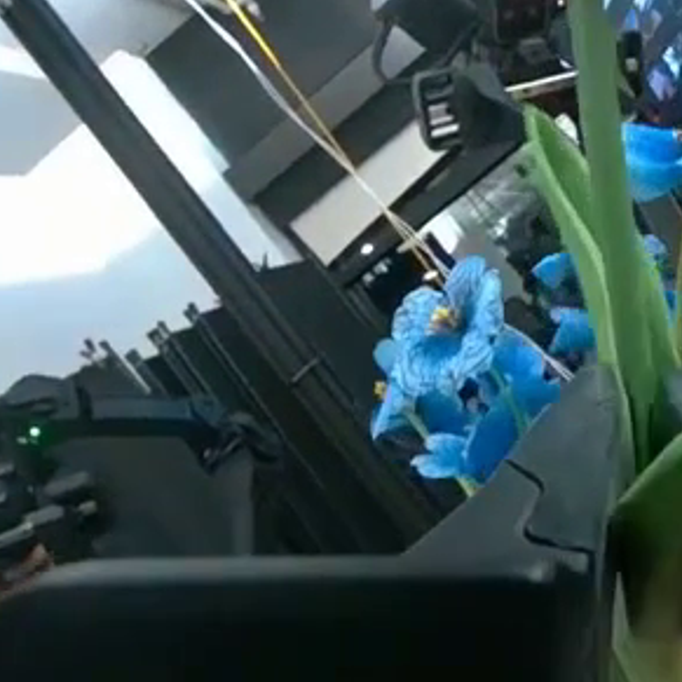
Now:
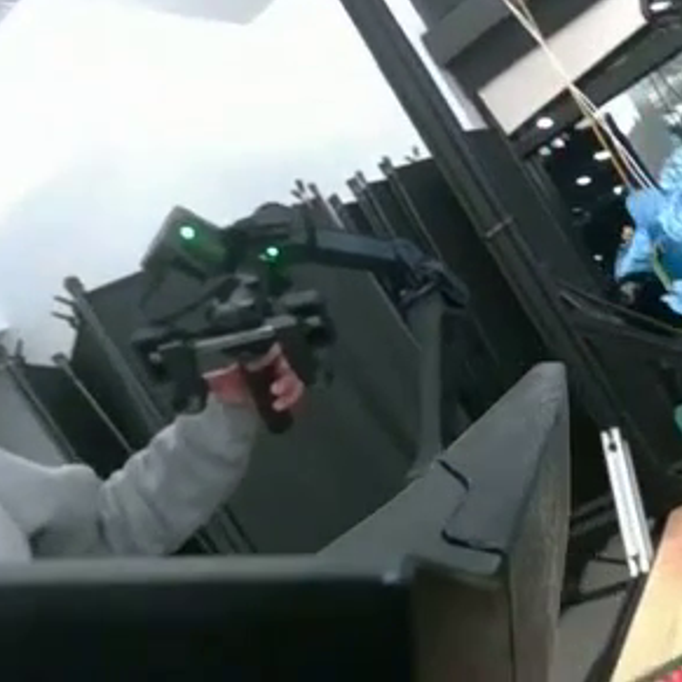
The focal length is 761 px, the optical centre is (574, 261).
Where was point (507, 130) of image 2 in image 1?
[325, 260]
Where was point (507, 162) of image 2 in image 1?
[323, 295]
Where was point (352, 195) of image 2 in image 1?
[154, 348]
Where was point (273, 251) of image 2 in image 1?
[34, 432]
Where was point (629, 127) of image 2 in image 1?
[453, 245]
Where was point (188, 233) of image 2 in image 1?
out of view
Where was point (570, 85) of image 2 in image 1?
[385, 210]
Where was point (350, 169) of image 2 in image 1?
[151, 321]
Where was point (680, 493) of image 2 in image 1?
hidden
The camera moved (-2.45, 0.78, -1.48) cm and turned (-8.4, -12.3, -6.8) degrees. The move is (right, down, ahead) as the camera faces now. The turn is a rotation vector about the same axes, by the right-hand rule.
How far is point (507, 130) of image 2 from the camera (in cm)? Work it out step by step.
Match in image 1: (325, 260)
Lens distortion: small
With the camera's turn undone = (325, 260) rotated by (8.4, 12.3, 6.8) degrees = (503, 131)
Parallax in x = 503 - 507 = -4 px, too small to triangulate
Depth by eye: about 377.4 cm
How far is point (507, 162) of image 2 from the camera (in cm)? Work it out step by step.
Match in image 1: (323, 295)
Lens distortion: small
With the camera's turn undone = (323, 295) rotated by (8.4, 12.3, 6.8) degrees = (498, 165)
Parallax in x = 498 - 507 = -9 px, too small to triangulate
Depth by eye: about 340.9 cm
